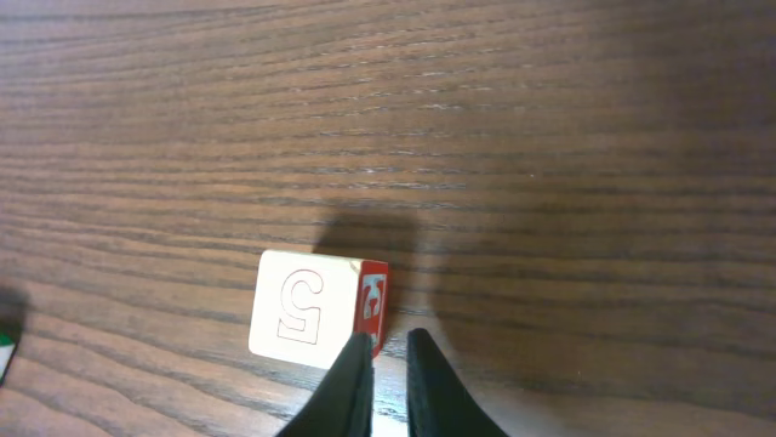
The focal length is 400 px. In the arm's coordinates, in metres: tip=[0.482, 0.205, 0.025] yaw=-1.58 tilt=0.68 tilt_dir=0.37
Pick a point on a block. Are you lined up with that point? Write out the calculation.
Block: at (321, 291)
Where the gripper would land if lowered straight down: (413, 345)
Error right in the image ~ -0.018 m
Error up in the image ~ 0.016 m
Image right, in the arm's axes = (cos(yaw), sin(yaw)) = (cos(-1.58), sin(-1.58)) = (-0.009, -1.000)
Image up, in the arm's axes = (-sin(yaw), cos(yaw)) = (1.000, -0.009)
Move = error right * image right + error up * image up = -0.018 * (-0.009, -1.000) + 0.016 * (1.000, -0.009) = (0.016, 0.018) m
New position = tip + move = (0.482, 0.205) + (0.016, 0.018) = (0.498, 0.223) m
Length of the move = sqrt(0.016**2 + 0.018**2) = 0.024 m
Lined up (within 0.02 m)? 0.024 >= 0.02, so no
